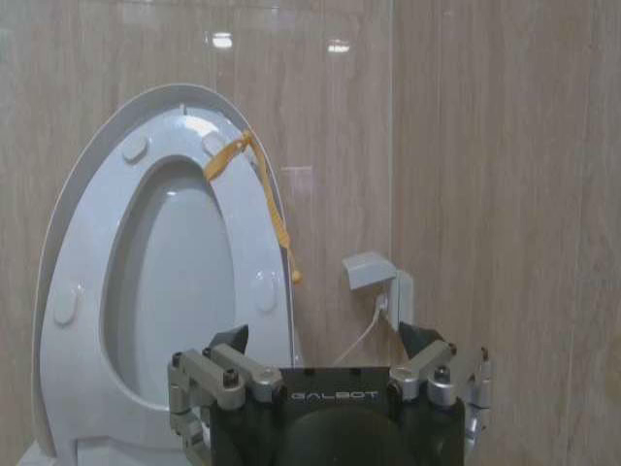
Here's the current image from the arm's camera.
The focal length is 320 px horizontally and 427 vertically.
Seen from the camera, point x=48, y=316 lies at a depth of 45.7 centimetres.
The distance between the lens and point x=531, y=364 is 38.6 centimetres.
Going straight from point x=48, y=316 to point x=473, y=33 covers 74.0 centimetres.
The range from the camera to point x=473, y=33 is 50.4 centimetres.
